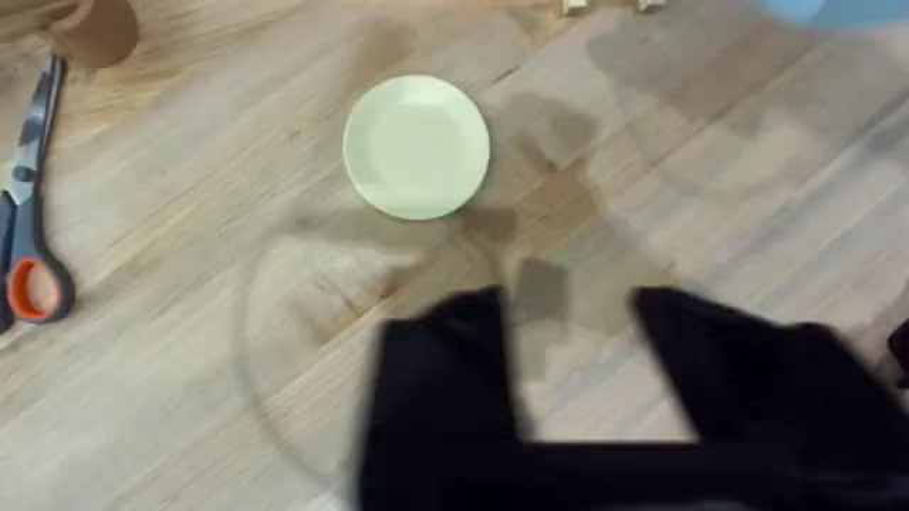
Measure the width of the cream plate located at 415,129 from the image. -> 11.4 cm
